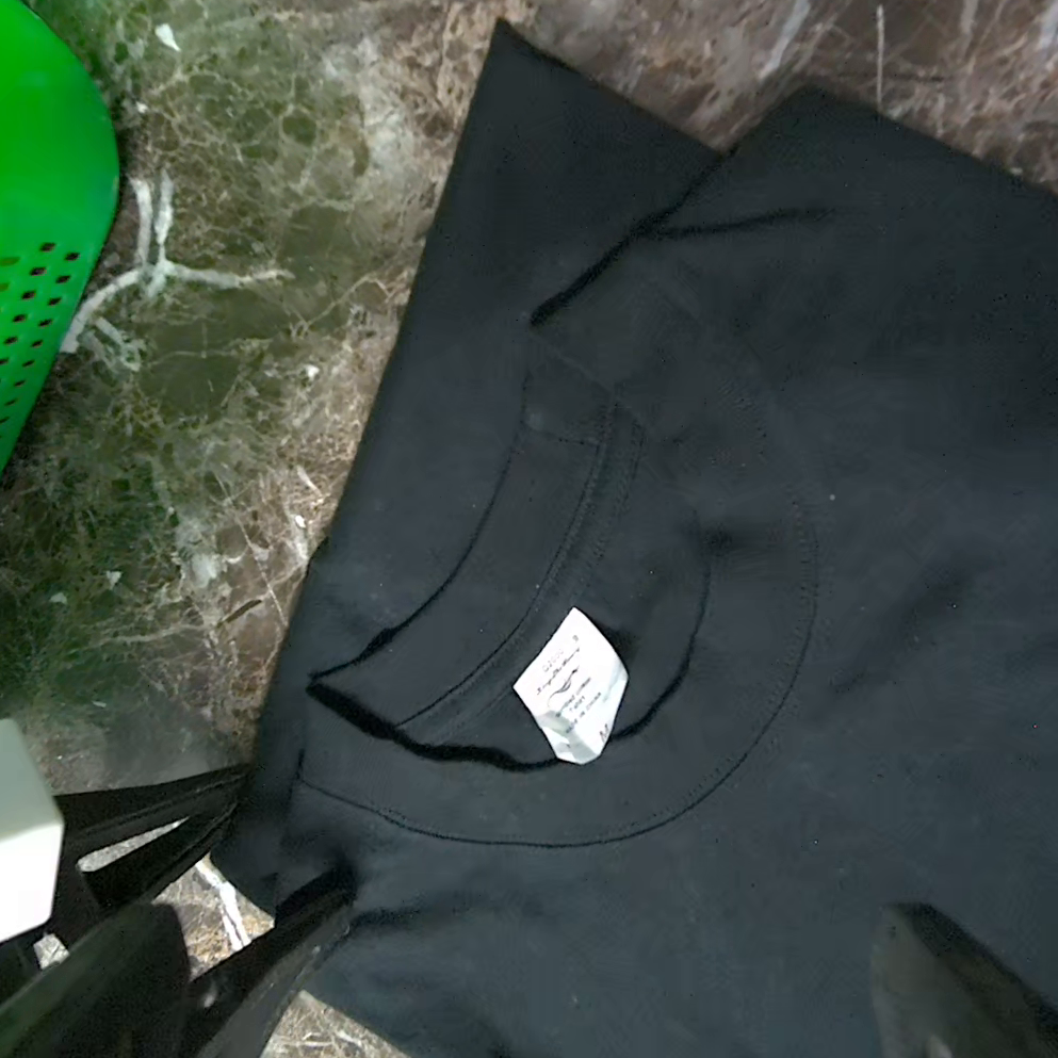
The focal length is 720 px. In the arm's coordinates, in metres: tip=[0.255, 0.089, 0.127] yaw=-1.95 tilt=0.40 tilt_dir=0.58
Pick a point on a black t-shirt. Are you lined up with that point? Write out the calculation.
Black t-shirt: pixel (809, 406)
Going straight down, the gripper lands at: (651, 629)
Gap right in the image ≈ 0.034 m
Gap up in the image ≈ 0.057 m
Image right, in the arm's axes = (cos(yaw), sin(yaw)) = (cos(-1.95), sin(-1.95)) = (-0.370, -0.929)
Image up, in the arm's axes = (-sin(yaw), cos(yaw)) = (0.929, -0.370)
Move = gap right * image right + gap up * image up = 0.034 * (-0.370, -0.929) + 0.057 * (0.929, -0.370) = (0.040, -0.053) m
New position = tip + move = (0.255, 0.089) + (0.040, -0.053) = (0.295, 0.036) m
Length of the move = sqrt(0.040^2 + (-0.053)^2) = 0.066 m
Lined up (within 0.02 m)? 0.066 >= 0.02, so no
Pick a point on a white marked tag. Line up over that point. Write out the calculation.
White marked tag: pixel (574, 681)
Going straight down, the gripper lands at: (651, 629)
Gap right in the image ≈ -0.020 m
Gap up in the image ≈ -0.017 m
Image right, in the arm's axes = (cos(yaw), sin(yaw)) = (cos(-1.95), sin(-1.95)) = (-0.370, -0.929)
Image up, in the arm's axes = (-sin(yaw), cos(yaw)) = (0.929, -0.370)
Move = gap right * image right + gap up * image up = -0.020 * (-0.370, -0.929) + (-0.017) * (0.929, -0.370) = (-0.008, 0.025) m
New position = tip + move = (0.255, 0.089) + (-0.008, 0.025) = (0.247, 0.114) m
Length of the move = sqrt((-0.008)^2 + 0.025^2) = 0.026 m
Lined up to begin with (within 0.02 m)? 0.026 >= 0.02, so no
